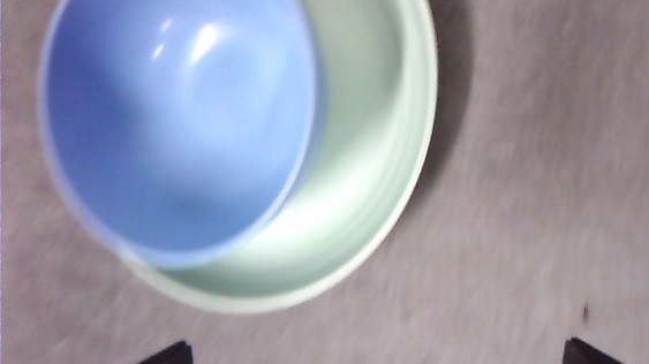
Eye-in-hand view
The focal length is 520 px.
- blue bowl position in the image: (179, 106)
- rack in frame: no
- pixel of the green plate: (369, 106)
